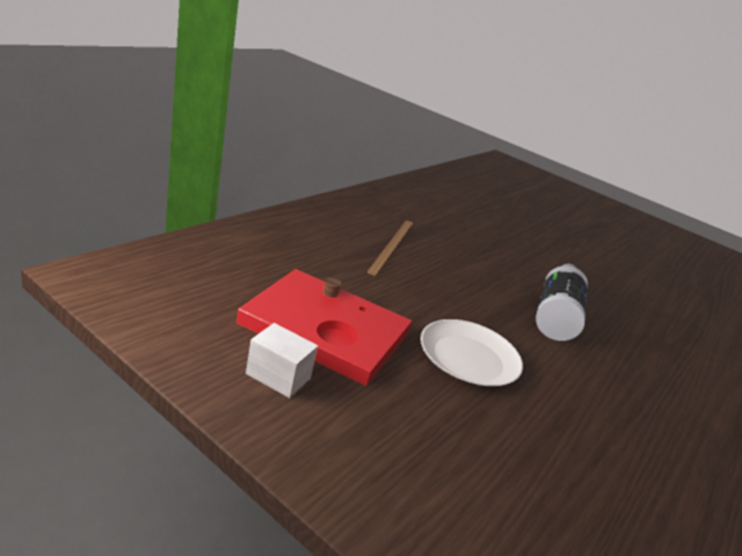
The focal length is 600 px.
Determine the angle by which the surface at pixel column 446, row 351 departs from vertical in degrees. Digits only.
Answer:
90
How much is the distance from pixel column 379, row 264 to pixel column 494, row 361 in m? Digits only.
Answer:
0.255
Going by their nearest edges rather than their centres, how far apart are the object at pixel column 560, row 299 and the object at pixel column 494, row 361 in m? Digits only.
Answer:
0.081
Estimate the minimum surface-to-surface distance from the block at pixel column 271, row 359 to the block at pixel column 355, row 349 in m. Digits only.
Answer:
0.029
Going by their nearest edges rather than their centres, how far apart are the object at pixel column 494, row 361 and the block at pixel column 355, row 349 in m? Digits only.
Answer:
0.018
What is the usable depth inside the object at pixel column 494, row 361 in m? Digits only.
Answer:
0.012
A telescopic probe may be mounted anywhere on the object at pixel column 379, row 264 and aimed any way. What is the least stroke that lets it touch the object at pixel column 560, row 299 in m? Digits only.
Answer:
0.246
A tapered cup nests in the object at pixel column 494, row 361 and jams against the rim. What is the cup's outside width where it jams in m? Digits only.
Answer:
0.133
